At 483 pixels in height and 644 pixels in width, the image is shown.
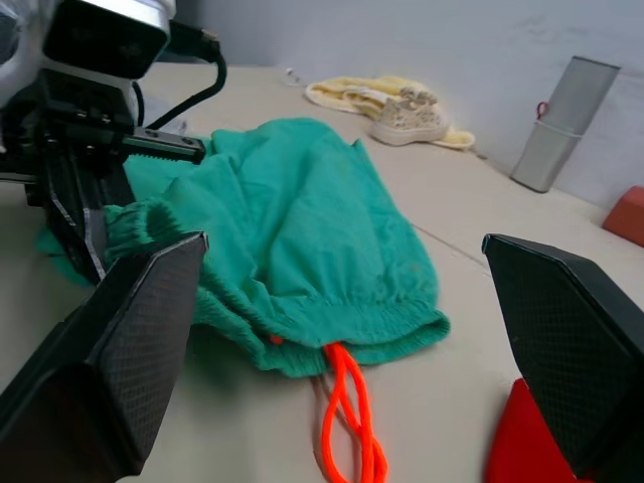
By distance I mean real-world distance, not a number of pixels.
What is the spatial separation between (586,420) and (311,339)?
0.465 ft

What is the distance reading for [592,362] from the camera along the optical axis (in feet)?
0.206

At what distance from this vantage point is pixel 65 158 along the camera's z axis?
0.569ft

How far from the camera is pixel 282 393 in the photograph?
0.199 metres

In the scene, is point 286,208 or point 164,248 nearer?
point 164,248

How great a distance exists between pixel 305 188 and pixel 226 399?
0.156 metres

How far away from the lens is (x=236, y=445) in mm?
174

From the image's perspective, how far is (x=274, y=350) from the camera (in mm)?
199

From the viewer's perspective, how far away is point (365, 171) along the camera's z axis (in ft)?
1.368

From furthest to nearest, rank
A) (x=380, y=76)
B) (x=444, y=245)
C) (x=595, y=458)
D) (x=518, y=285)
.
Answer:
(x=380, y=76) → (x=444, y=245) → (x=518, y=285) → (x=595, y=458)

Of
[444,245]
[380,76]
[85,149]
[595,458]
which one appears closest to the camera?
[595,458]

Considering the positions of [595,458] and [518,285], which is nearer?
[595,458]

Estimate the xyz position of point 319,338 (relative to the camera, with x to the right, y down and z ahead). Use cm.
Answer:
(-0.2, 5.1, 20.0)

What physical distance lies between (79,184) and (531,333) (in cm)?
17.6

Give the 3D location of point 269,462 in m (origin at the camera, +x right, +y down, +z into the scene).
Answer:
(-0.023, 0.098, 0.171)

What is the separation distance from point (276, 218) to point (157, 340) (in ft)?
0.666

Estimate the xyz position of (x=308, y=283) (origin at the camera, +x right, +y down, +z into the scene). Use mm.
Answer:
(-8, 26, 222)

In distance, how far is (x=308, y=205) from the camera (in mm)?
271

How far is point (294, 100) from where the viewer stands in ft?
2.531

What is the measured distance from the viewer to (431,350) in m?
0.255

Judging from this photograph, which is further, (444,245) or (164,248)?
(444,245)

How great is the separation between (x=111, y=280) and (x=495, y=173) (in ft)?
2.299
